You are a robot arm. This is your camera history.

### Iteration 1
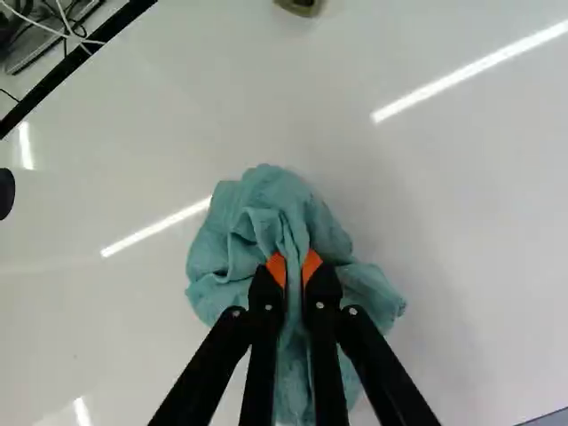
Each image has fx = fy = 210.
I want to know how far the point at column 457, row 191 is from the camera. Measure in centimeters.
approx. 18.7 cm
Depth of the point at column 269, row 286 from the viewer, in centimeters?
approx. 12.5 cm
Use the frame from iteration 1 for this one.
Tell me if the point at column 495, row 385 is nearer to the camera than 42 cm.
yes

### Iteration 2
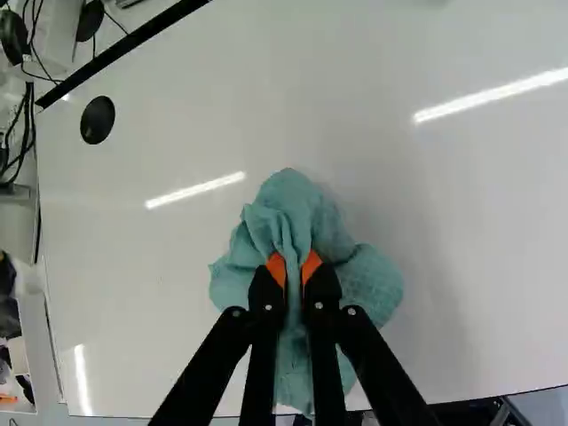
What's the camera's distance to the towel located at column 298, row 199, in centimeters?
approx. 16.0 cm

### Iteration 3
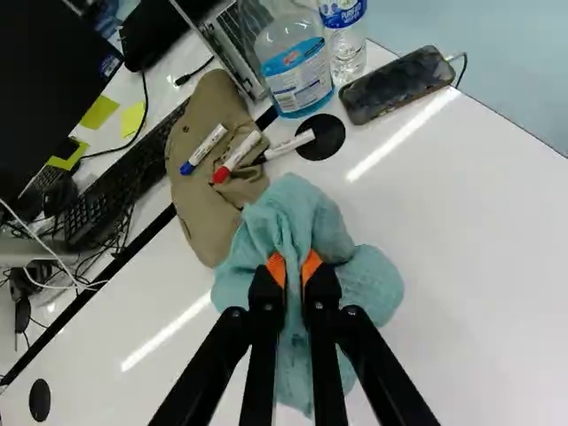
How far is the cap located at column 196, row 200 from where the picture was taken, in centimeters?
approx. 39.5 cm
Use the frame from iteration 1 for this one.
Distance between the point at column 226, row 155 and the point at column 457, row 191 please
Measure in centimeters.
approx. 23.5 cm
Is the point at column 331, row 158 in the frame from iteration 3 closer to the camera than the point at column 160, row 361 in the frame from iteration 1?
no
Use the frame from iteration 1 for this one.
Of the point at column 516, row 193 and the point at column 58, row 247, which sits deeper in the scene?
the point at column 58, row 247
